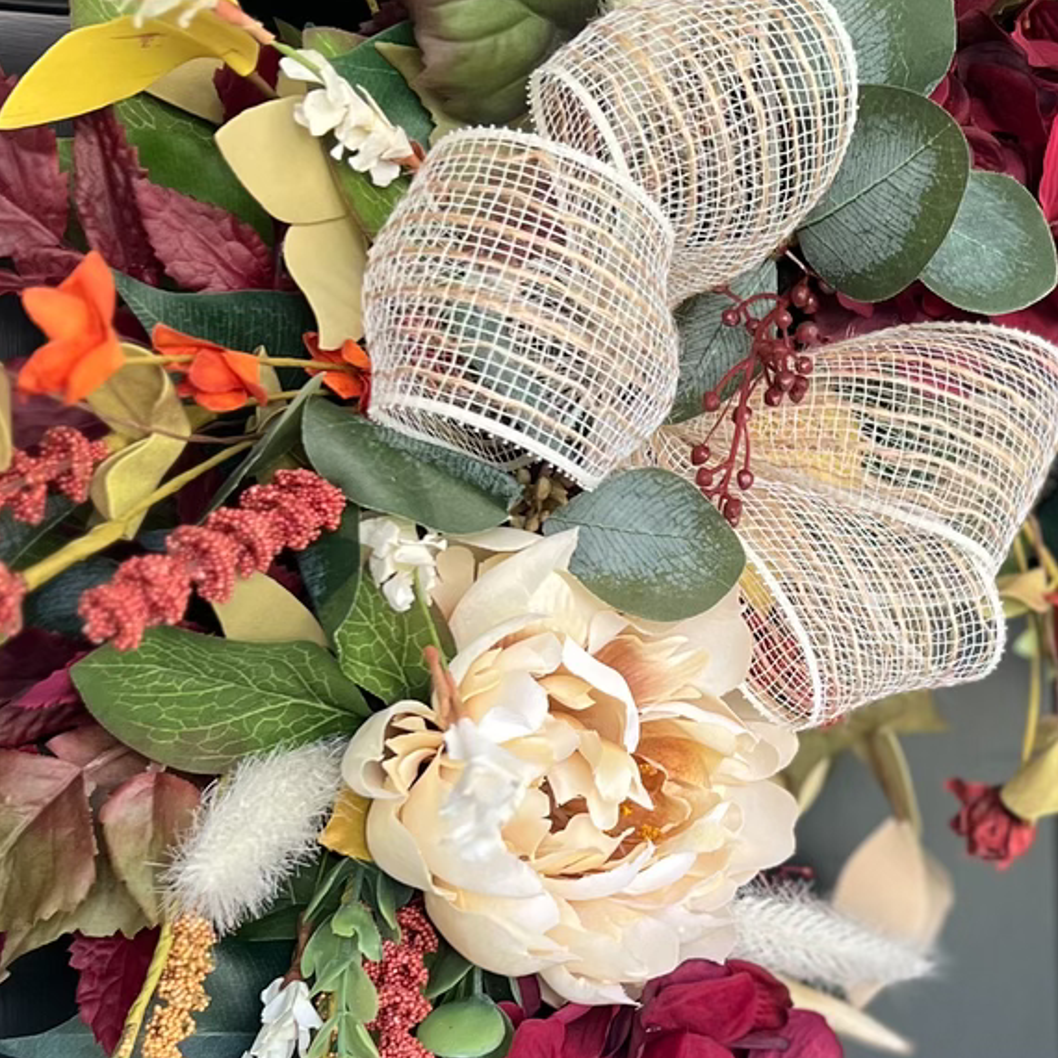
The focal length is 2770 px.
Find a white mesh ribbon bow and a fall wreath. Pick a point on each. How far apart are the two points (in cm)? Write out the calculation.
White mesh ribbon bow: pixel (598, 340), depth ≈ 59.7 cm
Fall wreath: pixel (711, 563), depth ≈ 60.9 cm
Offset in the image plane ≈ 5.3 cm
Depth offset = 60.9 - 59.7 = 1.2 cm
Straight-line distance = √(offset in the image plane² + depth offset²) = √(5.3² + 1.2²) = 5.4 cm
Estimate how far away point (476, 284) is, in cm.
59.2
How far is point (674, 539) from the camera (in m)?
0.611
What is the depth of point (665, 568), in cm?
61.1
